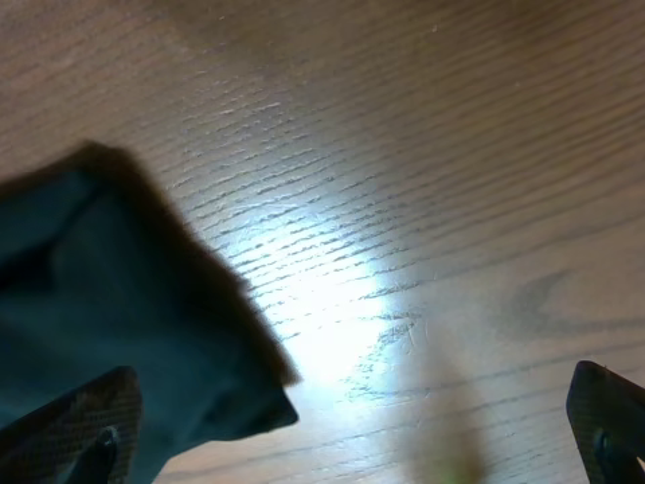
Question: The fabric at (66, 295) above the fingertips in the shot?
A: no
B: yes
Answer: B: yes

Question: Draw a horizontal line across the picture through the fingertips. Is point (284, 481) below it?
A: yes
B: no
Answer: A: yes

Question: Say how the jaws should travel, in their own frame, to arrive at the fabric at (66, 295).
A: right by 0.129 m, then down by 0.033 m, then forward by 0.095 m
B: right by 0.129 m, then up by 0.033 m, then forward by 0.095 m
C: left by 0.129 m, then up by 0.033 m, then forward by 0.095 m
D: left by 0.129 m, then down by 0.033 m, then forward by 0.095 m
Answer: D: left by 0.129 m, then down by 0.033 m, then forward by 0.095 m

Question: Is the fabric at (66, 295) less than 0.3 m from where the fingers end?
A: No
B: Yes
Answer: B: Yes

